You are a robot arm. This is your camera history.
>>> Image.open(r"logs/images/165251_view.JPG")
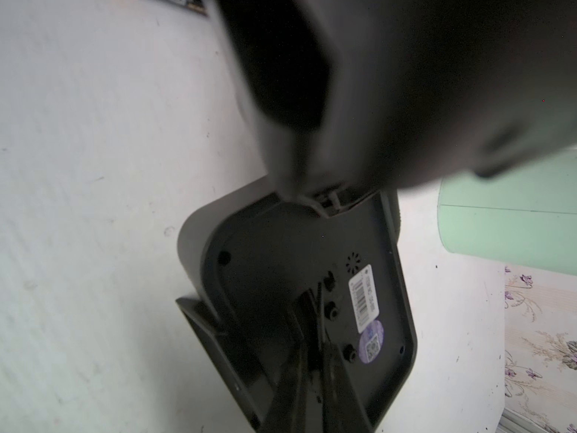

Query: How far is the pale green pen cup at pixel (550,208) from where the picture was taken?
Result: The distance between the lens and the pale green pen cup at pixel (550,208) is 18.0cm.
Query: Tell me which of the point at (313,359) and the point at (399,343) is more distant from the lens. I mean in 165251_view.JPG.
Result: Between the point at (313,359) and the point at (399,343), the more distant from the lens is the point at (399,343).
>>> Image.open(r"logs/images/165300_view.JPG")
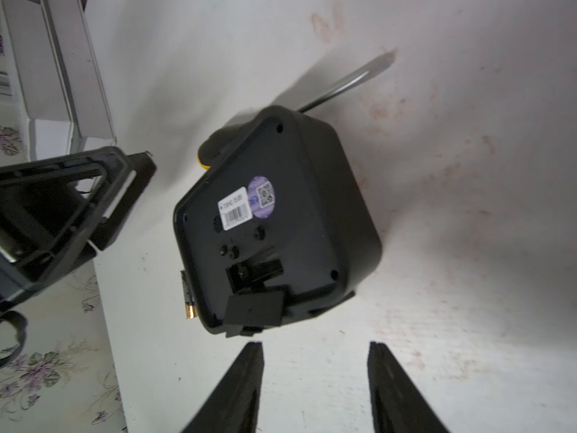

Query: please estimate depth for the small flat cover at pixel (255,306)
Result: The z-distance from the camera to the small flat cover at pixel (255,306) is 15.5cm.
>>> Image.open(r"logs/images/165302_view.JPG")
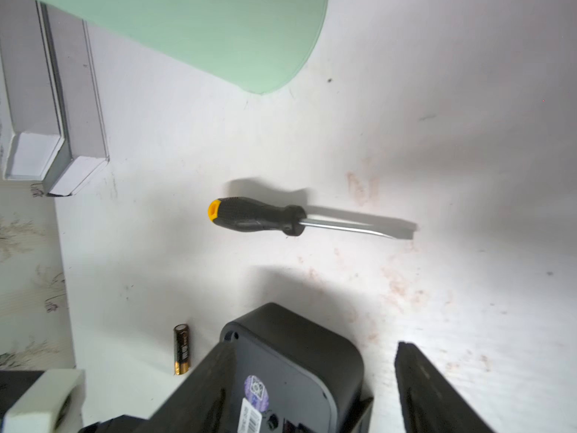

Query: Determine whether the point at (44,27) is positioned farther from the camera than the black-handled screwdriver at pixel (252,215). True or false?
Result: True.
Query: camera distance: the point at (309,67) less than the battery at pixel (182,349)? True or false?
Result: True.
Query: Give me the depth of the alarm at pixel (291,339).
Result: The distance between the camera and the alarm at pixel (291,339) comes out to 17.0cm.
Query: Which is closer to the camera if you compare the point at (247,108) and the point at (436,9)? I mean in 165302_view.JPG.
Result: Of the point at (247,108) and the point at (436,9), the lower depth value goes to the point at (436,9).
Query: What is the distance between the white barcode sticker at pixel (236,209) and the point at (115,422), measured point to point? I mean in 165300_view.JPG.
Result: The real-world distance between the white barcode sticker at pixel (236,209) and the point at (115,422) is approximately 68.5cm.
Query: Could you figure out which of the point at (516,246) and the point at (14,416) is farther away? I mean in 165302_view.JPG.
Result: Between the point at (14,416) and the point at (516,246), the one that lies farther from the camera is the point at (14,416).
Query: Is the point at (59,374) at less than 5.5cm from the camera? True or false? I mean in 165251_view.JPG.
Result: False.
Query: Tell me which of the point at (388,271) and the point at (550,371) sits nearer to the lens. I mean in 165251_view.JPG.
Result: Out of the point at (388,271) and the point at (550,371), closest to the camera is the point at (388,271).
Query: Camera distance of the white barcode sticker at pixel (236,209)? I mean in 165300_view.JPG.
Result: Seen from the camera, the white barcode sticker at pixel (236,209) lies at a depth of 16.5cm.
